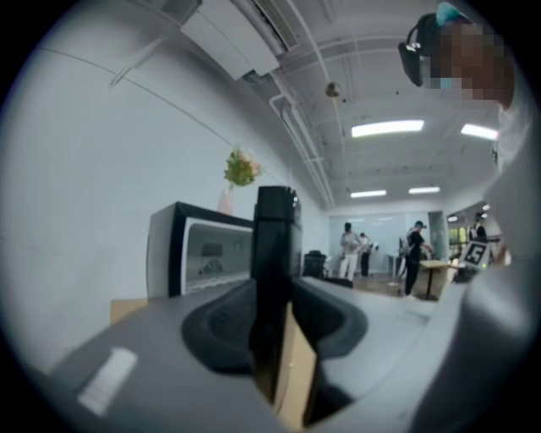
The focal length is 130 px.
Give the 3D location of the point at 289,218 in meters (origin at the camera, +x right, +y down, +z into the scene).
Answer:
(0.014, 0.001, 0.103)

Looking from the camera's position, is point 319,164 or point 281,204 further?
point 319,164

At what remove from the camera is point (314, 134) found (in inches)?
84.36

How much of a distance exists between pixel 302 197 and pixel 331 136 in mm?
1774

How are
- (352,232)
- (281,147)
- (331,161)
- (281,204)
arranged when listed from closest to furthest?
(281,204)
(281,147)
(352,232)
(331,161)

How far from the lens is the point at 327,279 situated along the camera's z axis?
1.37m

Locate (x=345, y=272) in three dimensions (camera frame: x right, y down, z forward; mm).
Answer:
(1770, 1349, 2684)

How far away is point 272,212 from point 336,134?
361.7 centimetres

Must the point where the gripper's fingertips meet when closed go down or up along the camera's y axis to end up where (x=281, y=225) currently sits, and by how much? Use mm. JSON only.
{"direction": "up", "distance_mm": 47}

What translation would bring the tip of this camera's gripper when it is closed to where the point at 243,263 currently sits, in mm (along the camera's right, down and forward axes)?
(-140, 159, 444)

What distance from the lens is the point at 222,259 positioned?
1.538ft

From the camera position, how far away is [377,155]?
9.186 feet

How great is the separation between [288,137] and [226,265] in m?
3.05

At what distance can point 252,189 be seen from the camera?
1515 millimetres

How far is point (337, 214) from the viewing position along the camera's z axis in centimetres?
526.9

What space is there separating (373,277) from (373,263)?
68.9 cm

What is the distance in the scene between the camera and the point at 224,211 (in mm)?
439

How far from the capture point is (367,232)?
4.27 meters

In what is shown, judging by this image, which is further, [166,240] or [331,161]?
[331,161]

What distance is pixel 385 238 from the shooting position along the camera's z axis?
3763 millimetres

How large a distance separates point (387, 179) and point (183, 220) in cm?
569.2

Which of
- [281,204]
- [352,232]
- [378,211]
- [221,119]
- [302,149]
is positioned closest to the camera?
[281,204]

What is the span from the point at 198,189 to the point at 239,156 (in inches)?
25.81

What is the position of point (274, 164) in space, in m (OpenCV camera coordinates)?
(0.040, -0.877, 2.033)

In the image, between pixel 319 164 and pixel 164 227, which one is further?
pixel 319 164

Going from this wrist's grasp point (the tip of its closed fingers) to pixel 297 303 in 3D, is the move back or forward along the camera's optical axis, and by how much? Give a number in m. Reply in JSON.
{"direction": "back", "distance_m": 0.022}

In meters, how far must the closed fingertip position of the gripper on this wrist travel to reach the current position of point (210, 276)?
0.38
